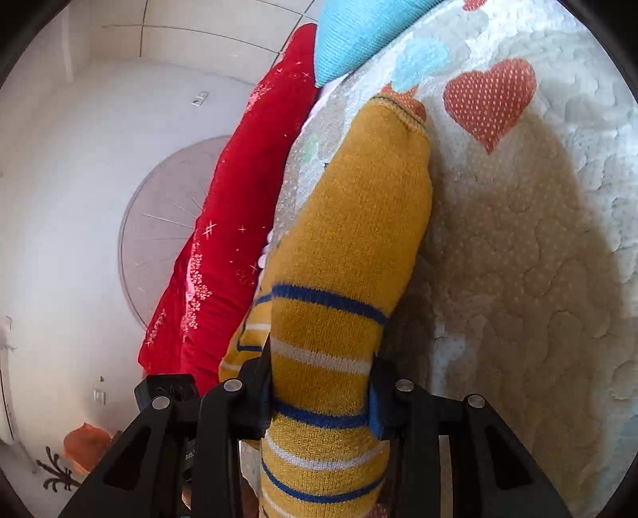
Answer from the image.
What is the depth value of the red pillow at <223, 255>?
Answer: 475 mm.
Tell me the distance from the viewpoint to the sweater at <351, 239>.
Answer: 93 mm.
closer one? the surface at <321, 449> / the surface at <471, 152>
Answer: The surface at <321, 449>.
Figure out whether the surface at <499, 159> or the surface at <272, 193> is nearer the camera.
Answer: The surface at <499, 159>.
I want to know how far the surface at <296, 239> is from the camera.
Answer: 100 mm.
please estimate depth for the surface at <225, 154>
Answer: 530 mm.
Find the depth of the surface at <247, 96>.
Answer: 1628 mm.
